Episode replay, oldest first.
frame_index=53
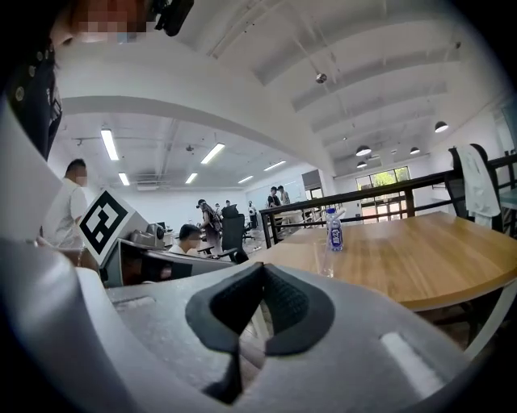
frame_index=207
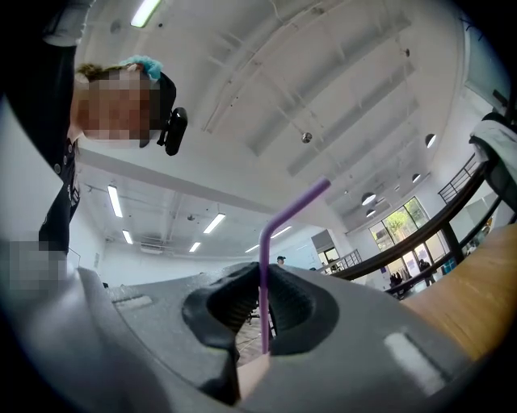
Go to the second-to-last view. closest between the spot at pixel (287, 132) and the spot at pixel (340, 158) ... spot at pixel (287, 132)
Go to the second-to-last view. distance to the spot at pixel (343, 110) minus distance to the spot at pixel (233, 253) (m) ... 1.75
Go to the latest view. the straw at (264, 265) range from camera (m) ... 0.10
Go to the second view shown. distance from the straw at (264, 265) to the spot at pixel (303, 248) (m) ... 5.94
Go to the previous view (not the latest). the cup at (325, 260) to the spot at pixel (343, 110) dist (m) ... 4.94
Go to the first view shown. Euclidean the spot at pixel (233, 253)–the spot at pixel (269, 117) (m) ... 2.35
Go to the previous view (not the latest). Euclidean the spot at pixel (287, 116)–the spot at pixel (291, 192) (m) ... 3.75
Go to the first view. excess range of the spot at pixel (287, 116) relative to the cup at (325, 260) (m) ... 2.26
